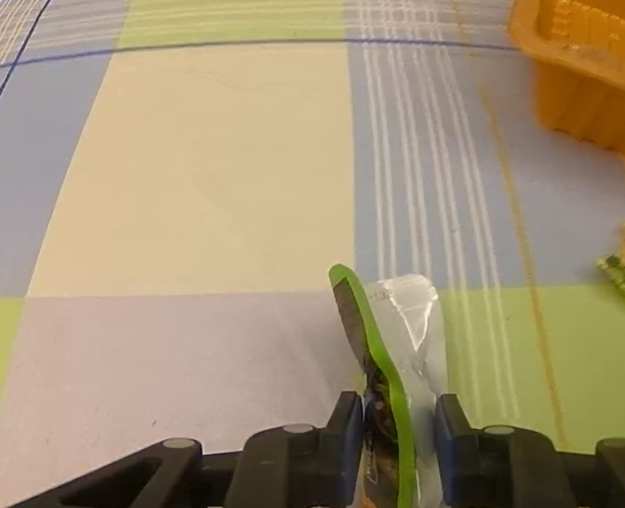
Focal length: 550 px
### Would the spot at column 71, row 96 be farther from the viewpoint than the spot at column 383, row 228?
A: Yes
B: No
A

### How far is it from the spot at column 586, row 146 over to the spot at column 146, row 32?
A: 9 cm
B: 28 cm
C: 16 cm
B

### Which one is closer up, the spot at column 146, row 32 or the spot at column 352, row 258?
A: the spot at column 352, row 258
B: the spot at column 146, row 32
A

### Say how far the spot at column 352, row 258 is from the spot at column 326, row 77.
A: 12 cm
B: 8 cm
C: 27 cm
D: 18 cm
A

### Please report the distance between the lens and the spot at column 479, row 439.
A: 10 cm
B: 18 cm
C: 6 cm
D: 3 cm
A

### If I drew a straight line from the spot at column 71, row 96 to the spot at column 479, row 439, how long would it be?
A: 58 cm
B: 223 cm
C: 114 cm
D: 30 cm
D

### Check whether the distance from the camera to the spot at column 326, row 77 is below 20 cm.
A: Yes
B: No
B

